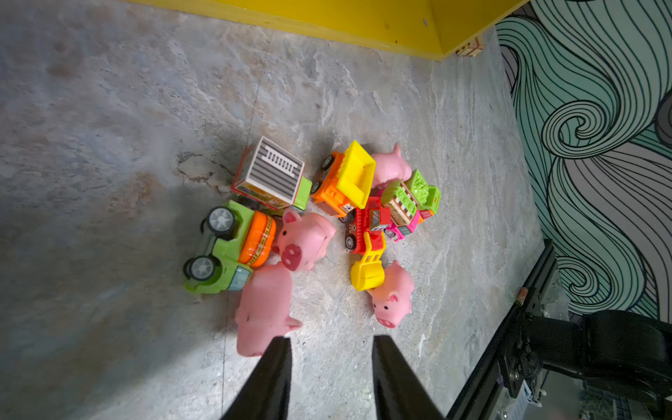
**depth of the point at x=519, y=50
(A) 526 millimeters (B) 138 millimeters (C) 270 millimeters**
(A) 526 millimeters

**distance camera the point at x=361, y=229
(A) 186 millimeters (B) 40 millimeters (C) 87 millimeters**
(A) 186 millimeters

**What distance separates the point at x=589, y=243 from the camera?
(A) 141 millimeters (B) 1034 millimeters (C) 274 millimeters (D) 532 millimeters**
(D) 532 millimeters

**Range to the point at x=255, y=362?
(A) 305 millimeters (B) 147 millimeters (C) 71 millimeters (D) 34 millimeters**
(B) 147 millimeters

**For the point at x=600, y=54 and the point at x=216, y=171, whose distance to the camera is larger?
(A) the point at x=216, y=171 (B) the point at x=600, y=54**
(B) the point at x=600, y=54

